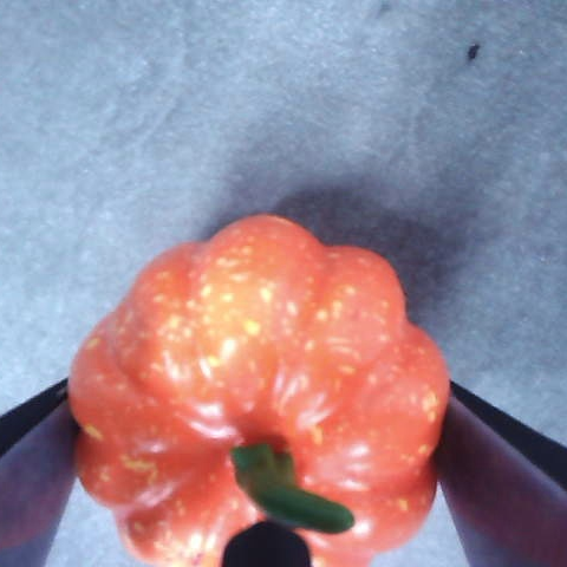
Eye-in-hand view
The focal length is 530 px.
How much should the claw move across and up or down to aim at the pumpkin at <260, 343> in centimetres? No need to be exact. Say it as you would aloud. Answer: zero centimetres right, three centimetres up
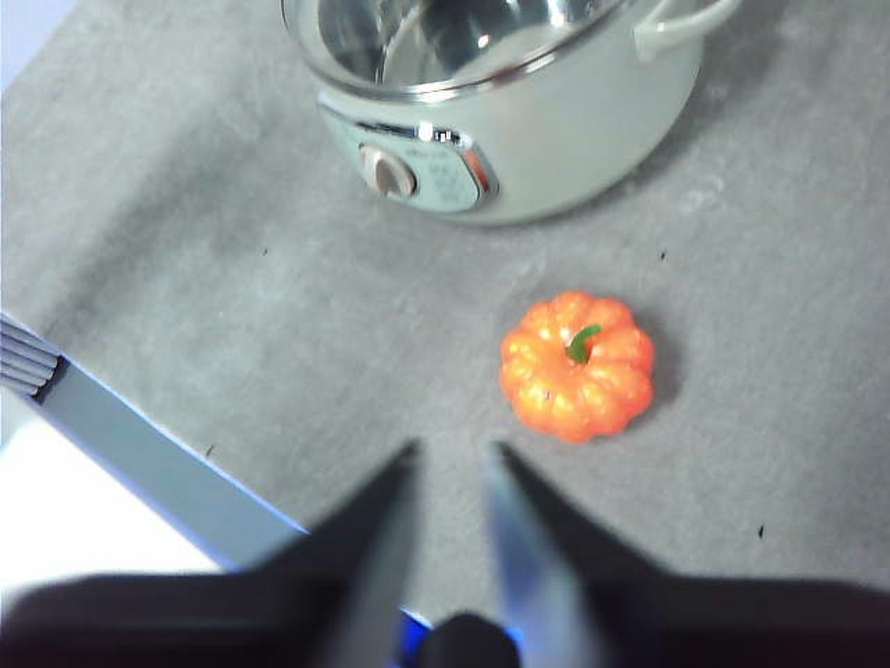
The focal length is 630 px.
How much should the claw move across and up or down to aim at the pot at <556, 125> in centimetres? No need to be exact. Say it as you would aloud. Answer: five centimetres right, five centimetres up
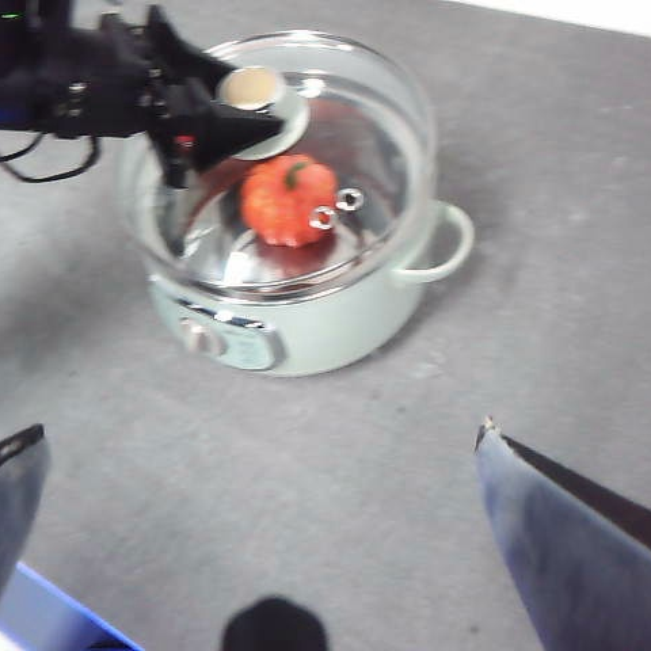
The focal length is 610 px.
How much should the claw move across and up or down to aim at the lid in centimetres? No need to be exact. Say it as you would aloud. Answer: eight centimetres right, four centimetres up
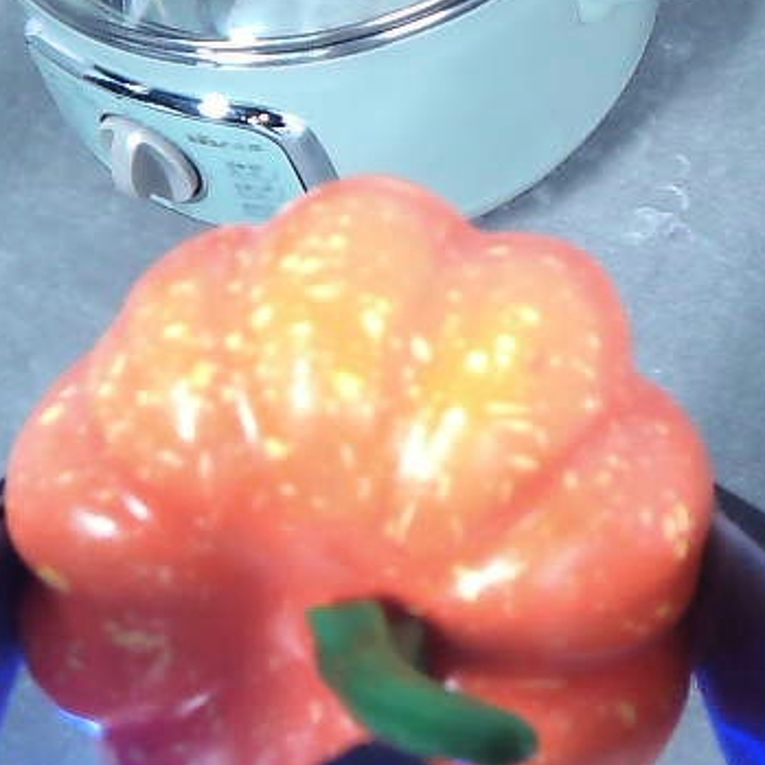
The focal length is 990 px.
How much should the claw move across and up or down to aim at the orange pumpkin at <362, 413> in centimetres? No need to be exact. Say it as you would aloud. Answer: zero centimetres right, three centimetres up
